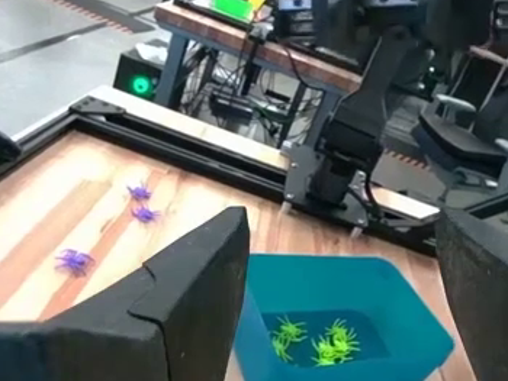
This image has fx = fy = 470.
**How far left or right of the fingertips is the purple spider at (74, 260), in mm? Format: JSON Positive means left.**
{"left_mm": 226}

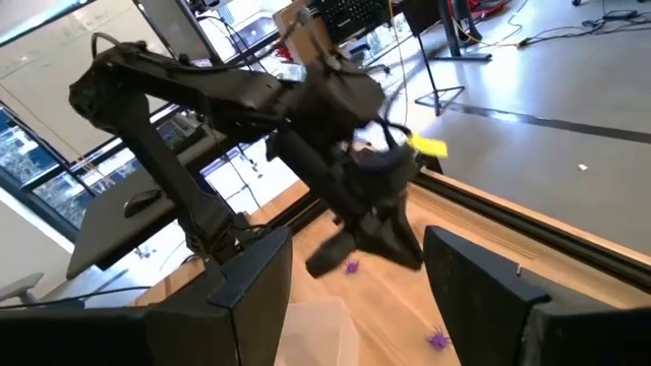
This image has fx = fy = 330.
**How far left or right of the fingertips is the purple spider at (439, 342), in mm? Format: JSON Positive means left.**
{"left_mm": -118}

